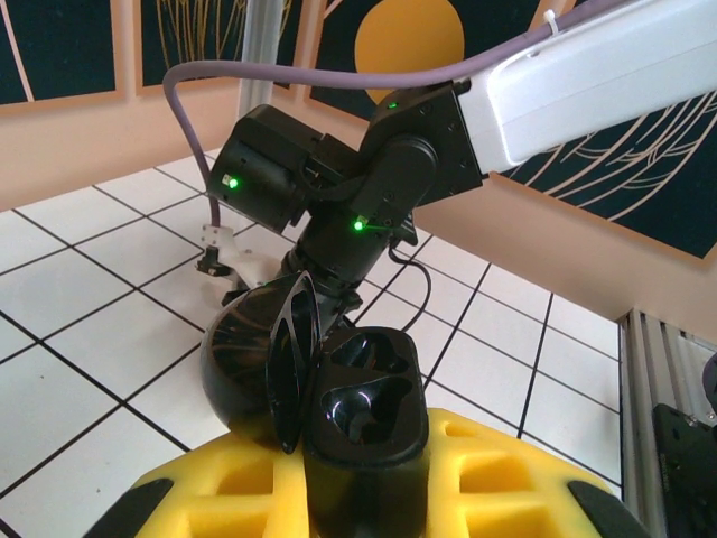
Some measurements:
Q: Find the depth of the case near (365, 414). Measure in cm.
A: Depth: 8.2 cm.
Q: what is distance of the spot at pixel (251, 149) to the camera
Measure in cm.
A: 27.7 cm.
Q: camera to the spot at pixel (296, 185) distance pls
Measure in cm.
A: 28.3 cm, roughly.
Q: Depth estimate for the spot at pixel (513, 339), please. Measure in cm.
A: Around 54.6 cm.
